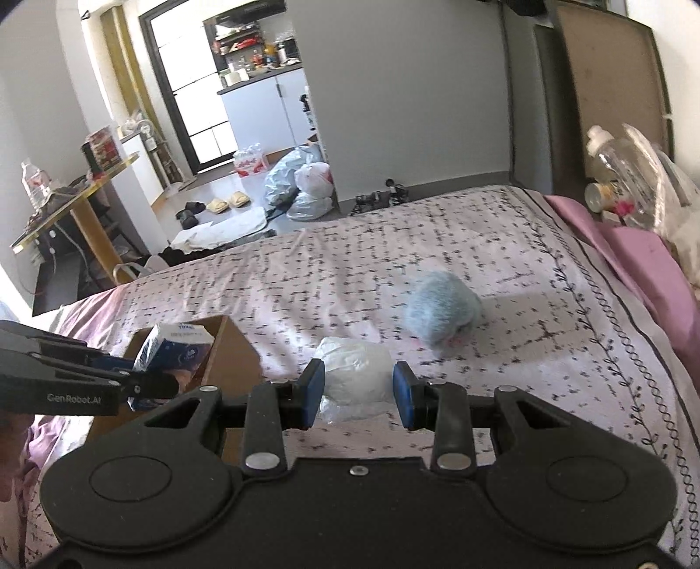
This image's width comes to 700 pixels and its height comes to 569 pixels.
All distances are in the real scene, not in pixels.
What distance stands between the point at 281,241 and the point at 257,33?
2749 millimetres

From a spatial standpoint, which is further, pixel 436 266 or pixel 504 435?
pixel 436 266

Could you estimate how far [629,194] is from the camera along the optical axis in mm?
474

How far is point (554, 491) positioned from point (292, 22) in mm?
1546

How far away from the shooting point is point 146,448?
5.2cm

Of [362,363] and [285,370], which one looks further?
[285,370]

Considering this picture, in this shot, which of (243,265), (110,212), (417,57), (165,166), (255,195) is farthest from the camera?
(165,166)

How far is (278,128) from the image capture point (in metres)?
2.390

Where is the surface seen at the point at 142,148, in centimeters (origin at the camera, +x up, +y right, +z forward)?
(130.2, -198.8, 230.8)

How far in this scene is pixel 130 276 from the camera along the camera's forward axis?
100.9 centimetres

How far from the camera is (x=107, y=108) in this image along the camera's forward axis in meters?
1.240

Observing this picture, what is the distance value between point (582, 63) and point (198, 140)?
3.321 meters

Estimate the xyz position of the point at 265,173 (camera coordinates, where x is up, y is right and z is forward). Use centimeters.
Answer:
(91.4, -72.8, 237.1)

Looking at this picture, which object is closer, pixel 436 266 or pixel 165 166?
pixel 436 266

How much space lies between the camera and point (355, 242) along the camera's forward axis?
1.854ft

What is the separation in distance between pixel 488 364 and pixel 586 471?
1.026ft

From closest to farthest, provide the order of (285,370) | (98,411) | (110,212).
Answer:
(98,411) < (285,370) < (110,212)

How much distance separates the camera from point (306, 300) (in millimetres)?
485

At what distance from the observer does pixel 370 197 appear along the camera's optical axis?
1480 mm

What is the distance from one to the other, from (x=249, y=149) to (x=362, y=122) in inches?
55.24

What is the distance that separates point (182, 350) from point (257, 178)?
7.877 ft

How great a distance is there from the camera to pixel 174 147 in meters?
2.709

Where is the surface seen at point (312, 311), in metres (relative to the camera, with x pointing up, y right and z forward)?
(-0.030, -0.067, 0.464)
